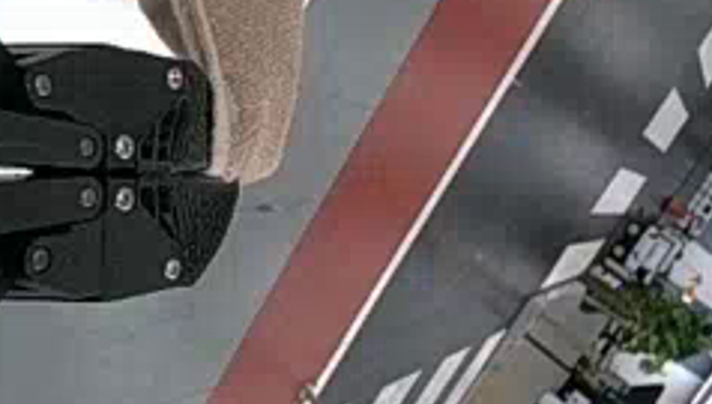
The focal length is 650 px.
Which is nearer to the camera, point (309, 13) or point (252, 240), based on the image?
point (309, 13)

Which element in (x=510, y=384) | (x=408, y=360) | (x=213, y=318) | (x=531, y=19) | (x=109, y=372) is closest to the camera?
(x=109, y=372)

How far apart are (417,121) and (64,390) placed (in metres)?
1.451

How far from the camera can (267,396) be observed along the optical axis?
3.033 m

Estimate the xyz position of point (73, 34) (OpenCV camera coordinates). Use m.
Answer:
(-0.162, -0.098, 0.401)

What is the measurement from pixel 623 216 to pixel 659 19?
3.984 metres

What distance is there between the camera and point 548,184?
4.480 metres

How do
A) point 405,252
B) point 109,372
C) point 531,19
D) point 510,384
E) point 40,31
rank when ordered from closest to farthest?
point 40,31 → point 109,372 → point 531,19 → point 405,252 → point 510,384

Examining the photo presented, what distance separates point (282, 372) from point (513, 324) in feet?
12.343

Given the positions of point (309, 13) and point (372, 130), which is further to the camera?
point (372, 130)

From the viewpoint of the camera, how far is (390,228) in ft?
9.653

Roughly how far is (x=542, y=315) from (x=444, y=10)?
16.827ft

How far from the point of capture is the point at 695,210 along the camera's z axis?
38.297 ft

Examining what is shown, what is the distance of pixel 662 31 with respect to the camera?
14.293 ft

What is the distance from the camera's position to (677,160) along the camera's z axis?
8.320 metres

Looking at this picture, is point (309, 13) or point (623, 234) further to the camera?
point (623, 234)

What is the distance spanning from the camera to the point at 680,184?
9.723m

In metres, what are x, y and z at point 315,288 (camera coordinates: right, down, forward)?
(-0.154, 0.354, 2.753)

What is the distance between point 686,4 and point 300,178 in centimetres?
375.6

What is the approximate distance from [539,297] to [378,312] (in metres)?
3.492

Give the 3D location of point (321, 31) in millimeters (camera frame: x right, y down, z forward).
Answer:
(-90, -475, 1816)

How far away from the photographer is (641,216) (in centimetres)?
872.4

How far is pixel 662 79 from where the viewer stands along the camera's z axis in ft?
16.998
